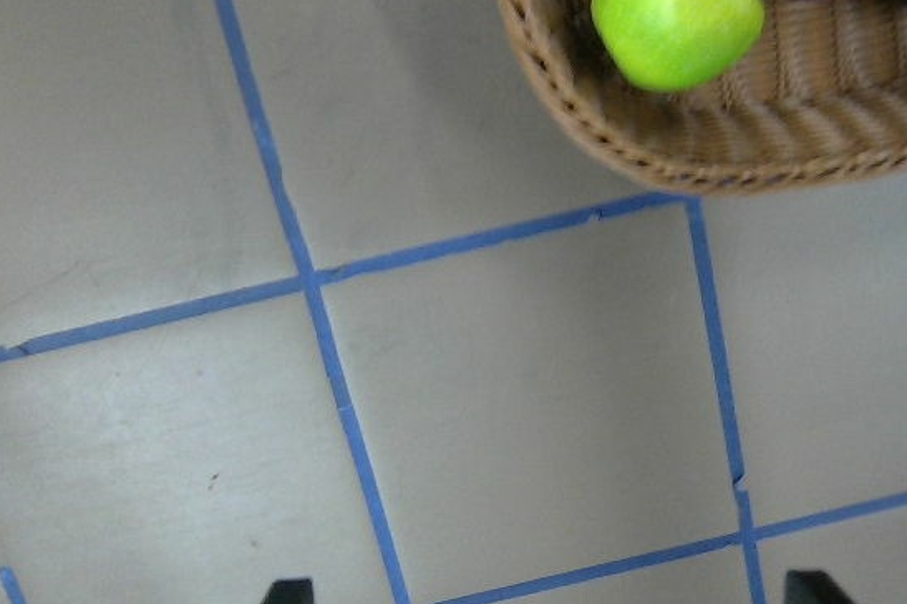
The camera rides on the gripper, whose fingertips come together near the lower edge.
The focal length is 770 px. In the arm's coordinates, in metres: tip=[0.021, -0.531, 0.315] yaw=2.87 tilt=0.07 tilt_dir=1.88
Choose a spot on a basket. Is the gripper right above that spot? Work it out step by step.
Basket: pixel (861, 85)
Where the gripper would land: (487, 319)
Gap right in the image: about 0.218 m
Gap up in the image: about 0.132 m
Image right, in the arm's axes = (cos(yaw), sin(yaw)) = (cos(2.87), sin(2.87)) = (-0.963, 0.268)
Image up, in the arm's axes = (-sin(yaw), cos(yaw)) = (-0.268, -0.963)
Move = gap right * image right + gap up * image up = 0.218 * (-0.963, 0.268) + 0.132 * (-0.268, -0.963) = (-0.245, -0.069) m
New position = tip + move = (0.021, -0.531) + (-0.245, -0.069) = (-0.224, -0.600) m
Distance to move = sqrt((-0.245)^2 + (-0.069)^2) = 0.255 m
Lined up (within 0.02 m)? 0.255 >= 0.02, so no
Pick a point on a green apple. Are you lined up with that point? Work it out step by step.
Green apple: pixel (677, 7)
Where the gripper would land: (487, 319)
Gap right in the image: about 0.091 m
Gap up in the image: about 0.162 m
Image right, in the arm's axes = (cos(yaw), sin(yaw)) = (cos(2.87), sin(2.87)) = (-0.963, 0.268)
Image up, in the arm's axes = (-sin(yaw), cos(yaw)) = (-0.268, -0.963)
Move = gap right * image right + gap up * image up = 0.091 * (-0.963, 0.268) + 0.162 * (-0.268, -0.963) = (-0.131, -0.132) m
New position = tip + move = (0.021, -0.531) + (-0.131, -0.132) = (-0.110, -0.663) m
Distance to move = sqrt((-0.131)^2 + (-0.132)^2) = 0.186 m
Lined up (within 0.02 m)? 0.186 >= 0.02, so no
